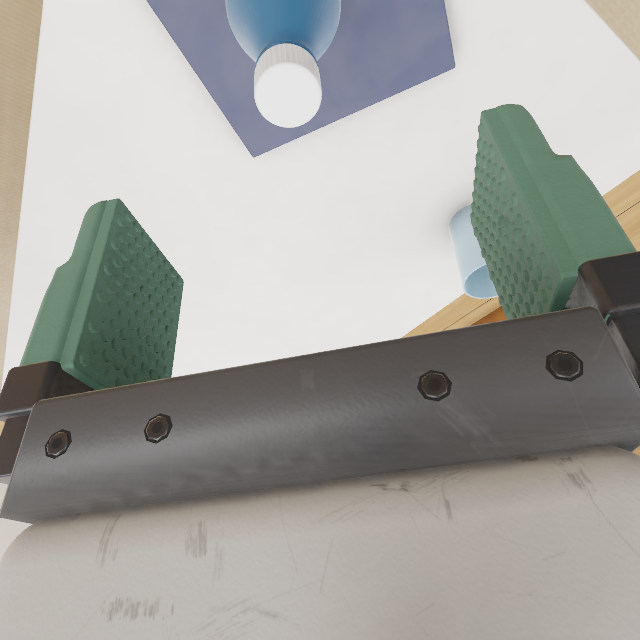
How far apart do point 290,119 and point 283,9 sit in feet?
0.164

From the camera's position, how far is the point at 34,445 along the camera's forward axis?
73 millimetres

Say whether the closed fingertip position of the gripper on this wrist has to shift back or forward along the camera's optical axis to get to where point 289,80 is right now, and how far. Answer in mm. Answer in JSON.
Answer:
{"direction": "forward", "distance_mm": 48}

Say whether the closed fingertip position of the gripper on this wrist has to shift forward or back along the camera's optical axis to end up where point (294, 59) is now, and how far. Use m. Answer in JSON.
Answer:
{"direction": "forward", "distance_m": 0.045}

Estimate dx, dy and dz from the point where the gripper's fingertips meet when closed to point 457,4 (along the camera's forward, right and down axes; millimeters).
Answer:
(202, 107, -205)

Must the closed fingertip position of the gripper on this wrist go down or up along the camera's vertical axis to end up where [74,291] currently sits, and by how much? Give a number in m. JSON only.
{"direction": "down", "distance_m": 0.026}

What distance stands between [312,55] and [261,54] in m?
0.021

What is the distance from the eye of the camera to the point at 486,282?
50.6cm

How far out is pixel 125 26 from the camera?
0.327 meters

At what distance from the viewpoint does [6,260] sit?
1.163 meters

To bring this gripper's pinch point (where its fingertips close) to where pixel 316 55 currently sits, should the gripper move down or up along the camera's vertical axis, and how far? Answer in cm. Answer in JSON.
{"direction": "up", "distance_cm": 9.3}

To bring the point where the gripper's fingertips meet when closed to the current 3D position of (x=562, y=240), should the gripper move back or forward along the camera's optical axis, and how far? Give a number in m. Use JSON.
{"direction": "back", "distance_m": 0.047}

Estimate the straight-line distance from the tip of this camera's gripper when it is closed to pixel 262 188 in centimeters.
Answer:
35.3

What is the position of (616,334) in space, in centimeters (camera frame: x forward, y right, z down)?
(7.0, 4.7, 0.2)

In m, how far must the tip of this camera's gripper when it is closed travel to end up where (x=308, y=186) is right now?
0.351

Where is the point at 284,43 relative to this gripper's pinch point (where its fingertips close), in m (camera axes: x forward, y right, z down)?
(0.053, -0.011, -0.082)

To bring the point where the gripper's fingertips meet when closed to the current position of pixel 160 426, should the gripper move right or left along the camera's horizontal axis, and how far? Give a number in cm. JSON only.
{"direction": "left", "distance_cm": 2.1}

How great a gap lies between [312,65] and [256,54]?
4.1 cm

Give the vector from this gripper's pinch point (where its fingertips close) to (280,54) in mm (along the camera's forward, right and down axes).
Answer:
(46, -12, -73)

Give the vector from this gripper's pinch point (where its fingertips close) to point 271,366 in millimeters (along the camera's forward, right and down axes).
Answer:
(-57, -4, 40)
